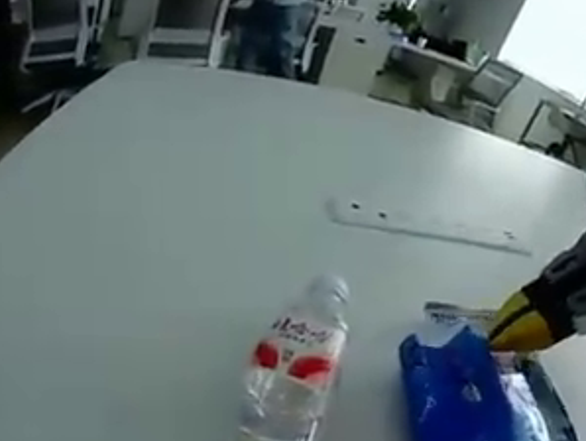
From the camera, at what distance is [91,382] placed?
0.235 meters

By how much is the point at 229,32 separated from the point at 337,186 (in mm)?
2434

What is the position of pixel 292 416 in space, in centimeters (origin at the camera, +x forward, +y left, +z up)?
(18.9, 0.5, -9.4)

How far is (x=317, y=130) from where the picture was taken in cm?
68.8

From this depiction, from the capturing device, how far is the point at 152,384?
0.799ft

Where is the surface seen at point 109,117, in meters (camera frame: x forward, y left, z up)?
(0.597, 0.300, 0.169)

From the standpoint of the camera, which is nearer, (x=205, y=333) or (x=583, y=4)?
(x=205, y=333)

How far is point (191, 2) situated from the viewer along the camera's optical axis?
215.3cm

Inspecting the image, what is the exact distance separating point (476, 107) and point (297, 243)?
2.840 meters

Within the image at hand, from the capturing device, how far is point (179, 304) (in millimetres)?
308

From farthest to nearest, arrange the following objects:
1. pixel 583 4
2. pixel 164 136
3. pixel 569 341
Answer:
1. pixel 583 4
2. pixel 164 136
3. pixel 569 341

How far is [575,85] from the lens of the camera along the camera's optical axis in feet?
9.540

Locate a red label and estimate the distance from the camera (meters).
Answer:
(307, 367), 0.210 meters

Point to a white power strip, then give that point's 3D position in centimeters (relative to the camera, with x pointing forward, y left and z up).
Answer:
[411, 225], at (48.1, -14.1, -0.5)

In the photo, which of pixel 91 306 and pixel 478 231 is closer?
pixel 91 306

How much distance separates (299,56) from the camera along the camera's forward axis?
2.969 meters

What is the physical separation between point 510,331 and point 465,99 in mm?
3135

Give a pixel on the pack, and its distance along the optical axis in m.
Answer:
(482, 432), 0.207 m

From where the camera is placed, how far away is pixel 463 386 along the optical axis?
235mm

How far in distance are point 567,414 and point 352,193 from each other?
1.164 ft
